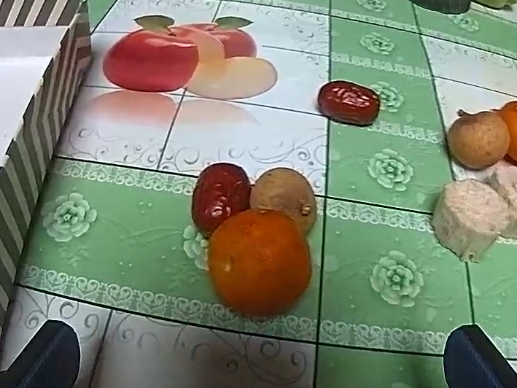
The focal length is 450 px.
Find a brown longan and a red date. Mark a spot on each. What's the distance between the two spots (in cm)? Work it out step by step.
Brown longan: at (281, 199), depth ≈ 14.9 cm
Red date: at (219, 199), depth ≈ 15.3 cm
Gap in the image plane ≈ 2.1 cm
Depth gap = 15.3 - 14.9 = 0.4 cm
Distance = sqrt(gap in the image plane^2 + depth gap^2) = sqrt(2.1^2 + 0.4^2) = 2.1 cm
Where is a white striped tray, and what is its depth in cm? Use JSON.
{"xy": [25, 168], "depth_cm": 13.9}
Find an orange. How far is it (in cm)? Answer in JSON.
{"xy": [259, 261], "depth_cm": 12.6}
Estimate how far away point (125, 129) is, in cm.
19.0
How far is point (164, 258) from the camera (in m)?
0.155
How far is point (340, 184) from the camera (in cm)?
18.0
